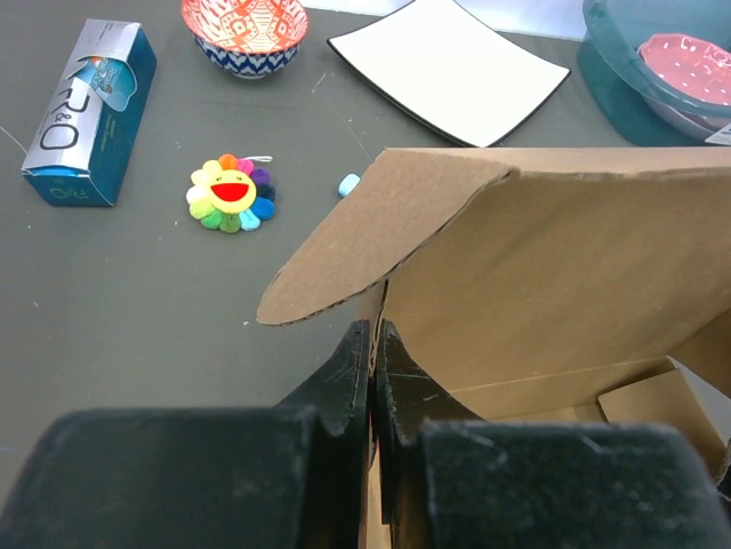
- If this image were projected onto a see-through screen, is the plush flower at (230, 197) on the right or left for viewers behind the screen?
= right
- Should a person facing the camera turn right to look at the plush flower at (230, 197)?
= yes
